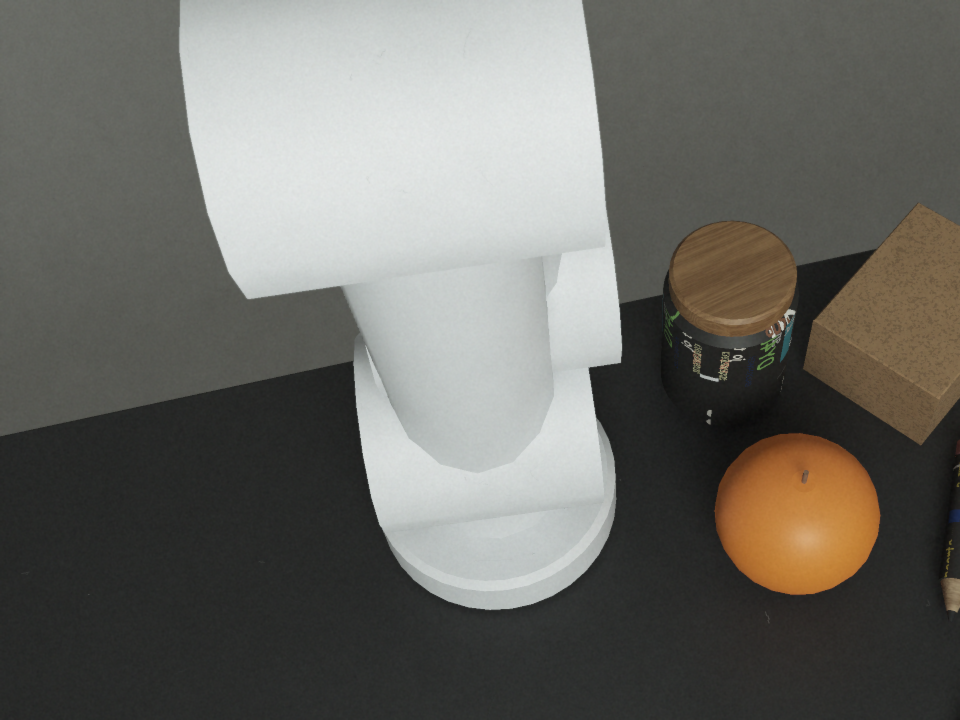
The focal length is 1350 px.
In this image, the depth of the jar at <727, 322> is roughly 26.0 inches.
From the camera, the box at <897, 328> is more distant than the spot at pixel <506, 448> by 4.6 inches.
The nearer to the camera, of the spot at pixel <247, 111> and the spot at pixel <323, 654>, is the spot at pixel <247, 111>.
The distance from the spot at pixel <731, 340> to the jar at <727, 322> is 0.6 inches.
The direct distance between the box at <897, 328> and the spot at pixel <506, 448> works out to 9.6 inches.
